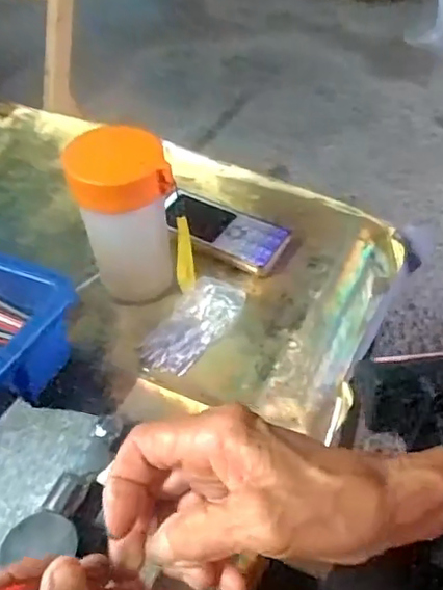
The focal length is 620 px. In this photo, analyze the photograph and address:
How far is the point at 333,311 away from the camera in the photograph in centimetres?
51.3

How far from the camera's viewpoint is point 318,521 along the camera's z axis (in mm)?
227

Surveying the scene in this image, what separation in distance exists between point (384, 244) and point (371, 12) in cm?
157.0

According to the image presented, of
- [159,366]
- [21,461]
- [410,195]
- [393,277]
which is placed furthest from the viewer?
[410,195]

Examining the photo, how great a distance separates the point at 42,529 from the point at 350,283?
323 millimetres

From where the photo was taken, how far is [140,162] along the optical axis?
436 mm

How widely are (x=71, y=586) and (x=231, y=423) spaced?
0.269 feet

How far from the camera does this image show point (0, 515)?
13.45 inches

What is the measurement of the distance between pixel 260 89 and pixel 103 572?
1.701 meters

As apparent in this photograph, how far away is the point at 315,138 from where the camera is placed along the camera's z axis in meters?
1.592

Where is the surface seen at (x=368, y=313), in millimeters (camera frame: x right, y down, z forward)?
(128, 16, 535)

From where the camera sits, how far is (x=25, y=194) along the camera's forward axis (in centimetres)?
61.8

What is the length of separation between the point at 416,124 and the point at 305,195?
1130 millimetres

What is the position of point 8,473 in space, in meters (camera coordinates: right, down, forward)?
(-0.120, 0.101, 0.359)

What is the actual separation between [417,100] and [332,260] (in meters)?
1.336

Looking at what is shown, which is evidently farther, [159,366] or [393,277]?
[393,277]

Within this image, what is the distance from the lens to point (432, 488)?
24.4 cm

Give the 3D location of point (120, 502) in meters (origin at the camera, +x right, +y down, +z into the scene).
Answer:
(-0.041, 0.085, 0.259)

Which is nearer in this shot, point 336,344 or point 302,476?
point 302,476

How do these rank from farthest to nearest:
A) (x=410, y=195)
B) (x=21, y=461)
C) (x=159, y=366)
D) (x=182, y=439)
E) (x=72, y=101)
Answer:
(x=410, y=195), (x=72, y=101), (x=159, y=366), (x=21, y=461), (x=182, y=439)

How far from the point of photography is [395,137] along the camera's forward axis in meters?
1.522

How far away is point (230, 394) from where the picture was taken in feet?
1.500

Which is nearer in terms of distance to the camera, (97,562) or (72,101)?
(97,562)
